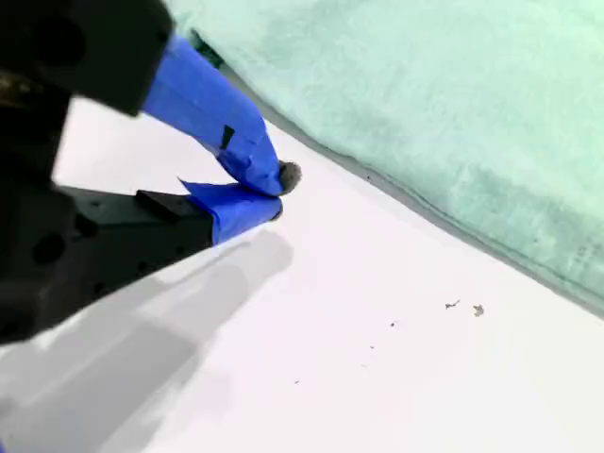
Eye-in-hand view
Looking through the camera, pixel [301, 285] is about 14.7 centimetres away.
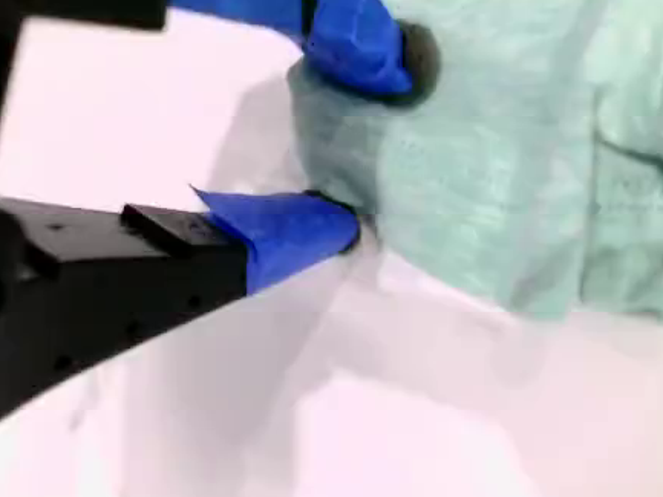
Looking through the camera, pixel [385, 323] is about 11.3 centimetres away.
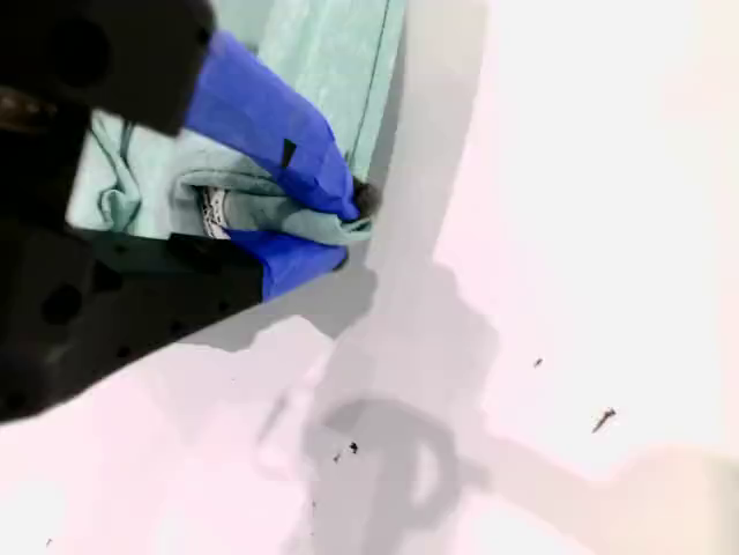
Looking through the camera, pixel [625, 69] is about 11.5 centimetres away.
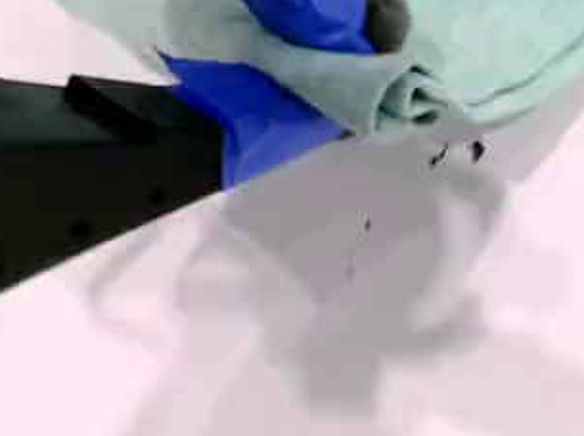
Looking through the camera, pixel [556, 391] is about 13.3 centimetres away.
